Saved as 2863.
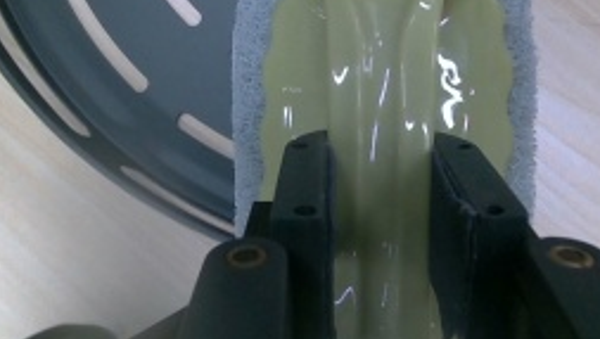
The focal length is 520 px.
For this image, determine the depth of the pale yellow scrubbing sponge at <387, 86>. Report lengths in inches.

3.8

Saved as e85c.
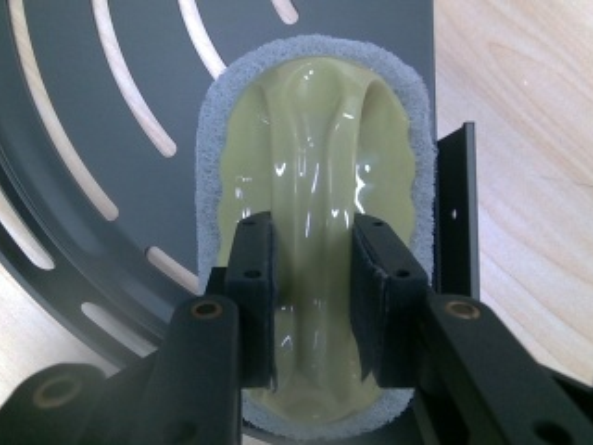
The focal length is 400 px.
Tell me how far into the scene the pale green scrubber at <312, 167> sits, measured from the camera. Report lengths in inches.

3.8

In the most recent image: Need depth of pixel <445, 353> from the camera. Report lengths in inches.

2.6

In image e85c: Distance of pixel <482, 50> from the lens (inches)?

7.2

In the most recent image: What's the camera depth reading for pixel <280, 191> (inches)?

3.9

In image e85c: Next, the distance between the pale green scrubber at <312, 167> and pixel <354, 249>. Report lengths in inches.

0.9

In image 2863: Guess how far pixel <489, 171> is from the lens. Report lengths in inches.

3.4

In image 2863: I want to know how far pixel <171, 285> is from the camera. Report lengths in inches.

10.1

